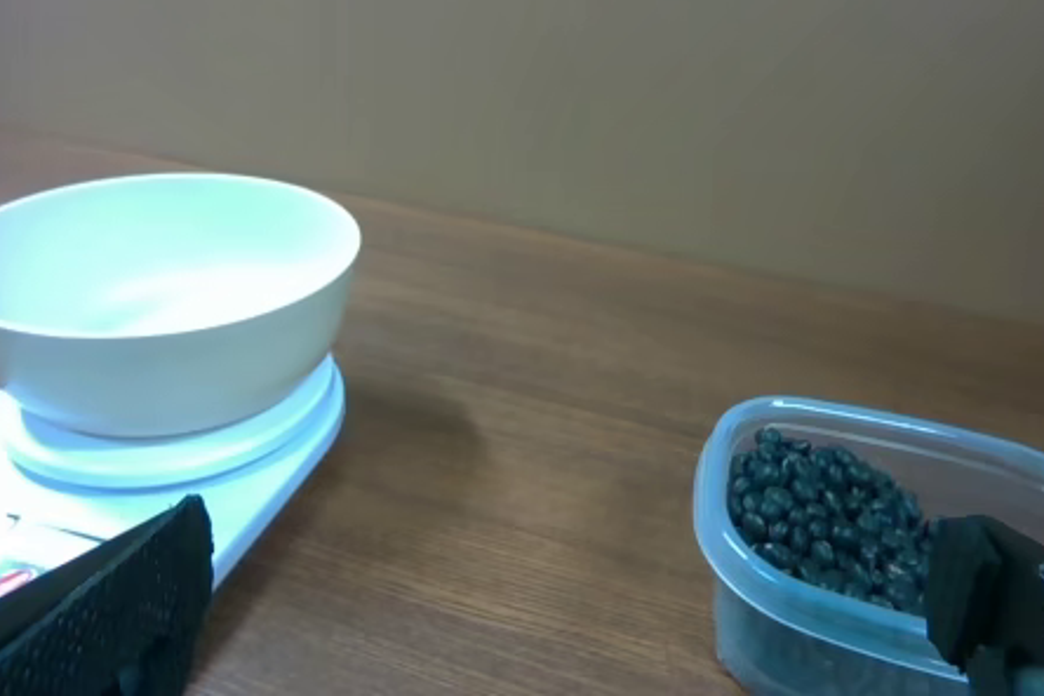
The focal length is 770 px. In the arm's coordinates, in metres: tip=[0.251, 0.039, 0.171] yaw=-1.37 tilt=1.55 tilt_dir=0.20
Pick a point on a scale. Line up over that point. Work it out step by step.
Scale: at (3, 497)
Spot straight below the gripper: below the picture
Gap right in the picture ≈ -0.211 m
Gap up in the picture ≈ 0.155 m
Picture right, in the arm's axes = (cos(yaw), sin(yaw)) = (cos(-1.37), sin(-1.37)) = (0.199, -0.980)
Picture up, in the arm's axes = (-sin(yaw), cos(yaw)) = (0.980, 0.199)
Move = gap right * picture right + gap up * picture up = -0.211 * (0.199, -0.980) + 0.155 * (0.980, 0.199) = (0.110, 0.238) m
Target = tip + move = (0.251, 0.039) + (0.110, 0.238) = (0.361, 0.277) m
Length of the move = sqrt(0.110^2 + 0.238^2) = 0.262 m
Lined up before moving (within 0.02 m)? 0.262 >= 0.02, so no
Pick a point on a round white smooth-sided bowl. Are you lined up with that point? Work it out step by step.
Round white smooth-sided bowl: at (144, 288)
Spot straight below the gripper: below the picture
Gap right in the picture ≈ -0.217 m
Gap up in the picture ≈ 0.281 m
Picture right, in the arm's axes = (cos(yaw), sin(yaw)) = (cos(-1.37), sin(-1.37)) = (0.199, -0.980)
Picture up, in the arm's axes = (-sin(yaw), cos(yaw)) = (0.980, 0.199)
Move = gap right * picture right + gap up * picture up = -0.217 * (0.199, -0.980) + 0.281 * (0.980, 0.199) = (0.232, 0.269) m
Target = tip + move = (0.251, 0.039) + (0.232, 0.269) = (0.483, 0.308) m
Length of the move = sqrt(0.232^2 + 0.269^2) = 0.355 m
Lined up (within 0.02 m)? 0.355 >= 0.02, so no
